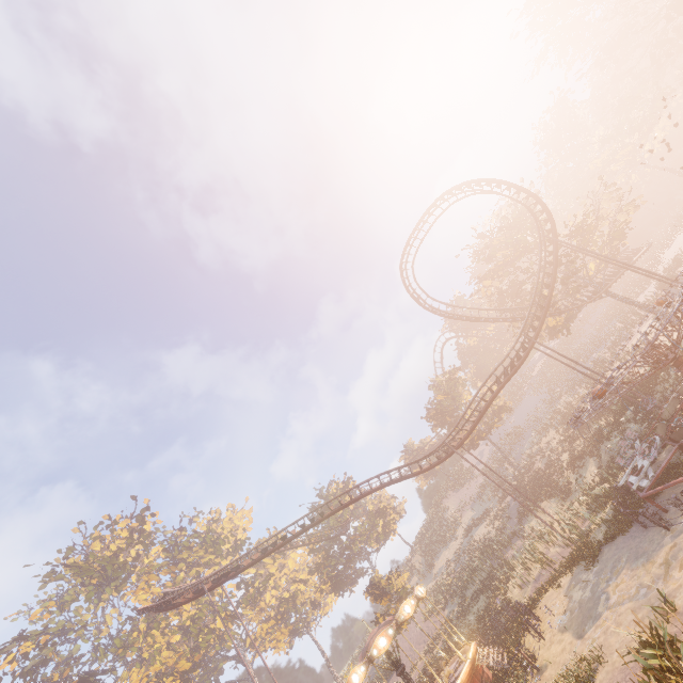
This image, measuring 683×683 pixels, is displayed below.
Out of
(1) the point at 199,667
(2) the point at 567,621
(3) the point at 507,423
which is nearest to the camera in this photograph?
(2) the point at 567,621

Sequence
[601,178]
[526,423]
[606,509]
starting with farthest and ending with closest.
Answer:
[526,423]
[601,178]
[606,509]

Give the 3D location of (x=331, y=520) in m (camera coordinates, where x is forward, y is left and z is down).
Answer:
(51.56, 1.53, 26.99)

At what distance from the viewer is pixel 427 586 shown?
47.7m

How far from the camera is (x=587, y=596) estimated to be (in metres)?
14.5

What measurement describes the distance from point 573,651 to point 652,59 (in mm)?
69619

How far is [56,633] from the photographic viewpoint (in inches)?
1678

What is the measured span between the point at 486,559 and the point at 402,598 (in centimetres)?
870

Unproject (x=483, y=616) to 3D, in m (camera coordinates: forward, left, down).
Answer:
(25.39, -10.59, 20.43)

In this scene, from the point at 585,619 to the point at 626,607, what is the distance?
9.68ft

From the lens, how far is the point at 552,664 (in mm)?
13156

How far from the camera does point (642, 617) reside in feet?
33.3

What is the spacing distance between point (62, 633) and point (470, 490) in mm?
60262

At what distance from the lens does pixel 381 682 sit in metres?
35.4

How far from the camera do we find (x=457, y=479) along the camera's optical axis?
6775 cm

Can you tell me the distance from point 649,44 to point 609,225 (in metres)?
35.9

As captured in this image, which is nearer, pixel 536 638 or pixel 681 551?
pixel 681 551

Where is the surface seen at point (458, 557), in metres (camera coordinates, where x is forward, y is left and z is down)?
(43.16, -14.77, 27.31)

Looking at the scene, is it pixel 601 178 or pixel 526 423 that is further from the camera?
pixel 526 423

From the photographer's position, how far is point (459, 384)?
152ft

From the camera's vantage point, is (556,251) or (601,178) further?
(601,178)

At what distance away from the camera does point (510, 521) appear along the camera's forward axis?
36.1 meters

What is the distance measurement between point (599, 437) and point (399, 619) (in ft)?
71.1
